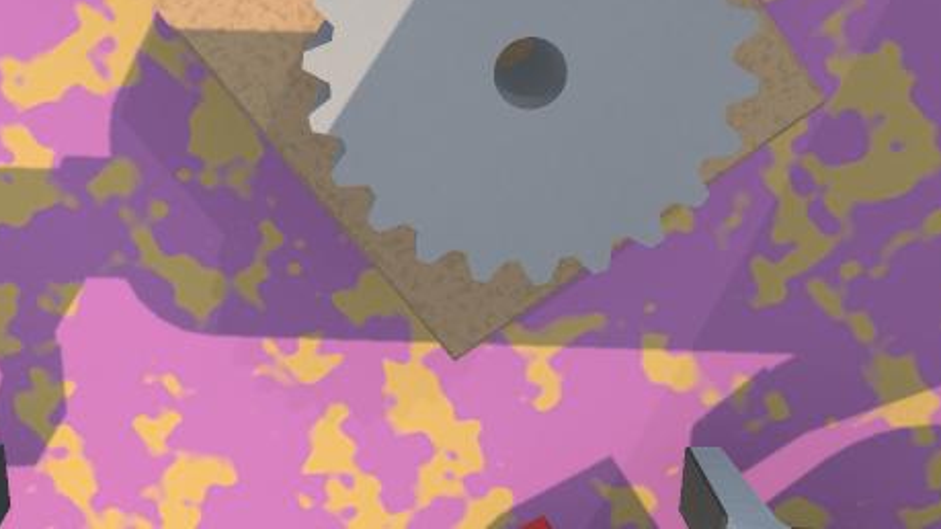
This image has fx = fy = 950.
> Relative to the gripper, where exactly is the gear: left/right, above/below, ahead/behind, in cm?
2.3 centimetres to the right, then 7.0 centimetres up, then 4.5 centimetres back
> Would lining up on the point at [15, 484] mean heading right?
No
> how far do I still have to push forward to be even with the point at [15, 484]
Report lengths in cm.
0.6 centimetres
